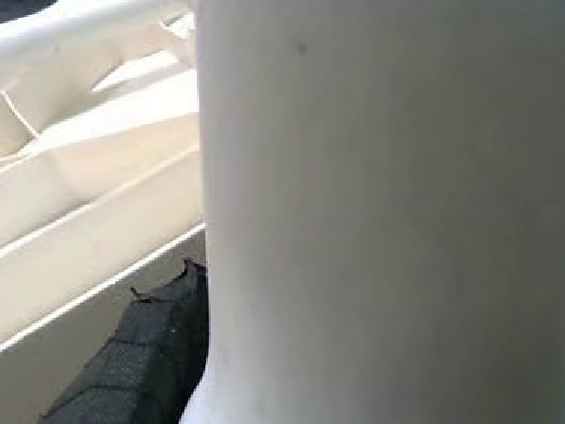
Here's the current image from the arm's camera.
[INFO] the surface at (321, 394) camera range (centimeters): 5.7
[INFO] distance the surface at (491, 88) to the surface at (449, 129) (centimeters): 0.5
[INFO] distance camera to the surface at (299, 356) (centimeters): 5.8
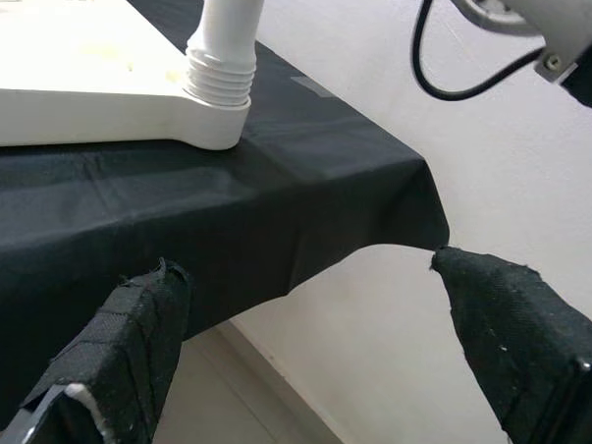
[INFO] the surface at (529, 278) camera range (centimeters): 7.9
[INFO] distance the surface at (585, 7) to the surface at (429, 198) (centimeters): 28.8
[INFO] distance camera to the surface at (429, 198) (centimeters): 46.0
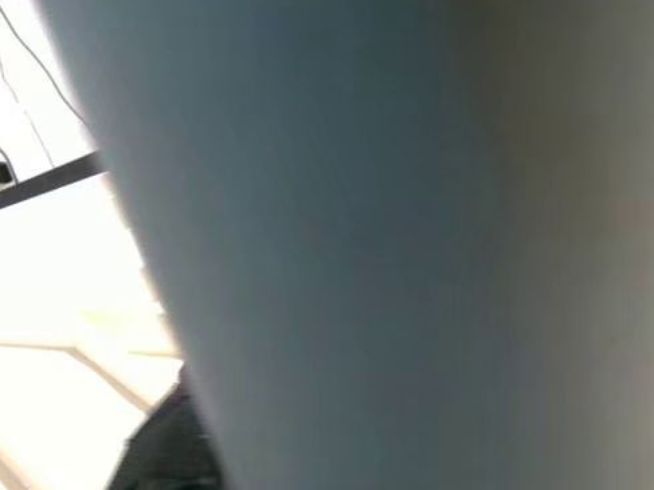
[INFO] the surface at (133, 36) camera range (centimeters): 4.9
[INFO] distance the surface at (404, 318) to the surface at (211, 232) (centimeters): 2.0
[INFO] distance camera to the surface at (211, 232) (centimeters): 5.4
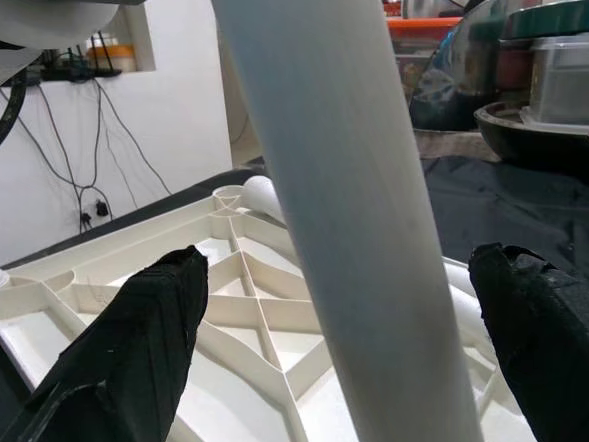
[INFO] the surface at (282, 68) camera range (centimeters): 8.6
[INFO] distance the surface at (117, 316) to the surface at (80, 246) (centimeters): 39.8
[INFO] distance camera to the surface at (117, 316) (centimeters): 7.2
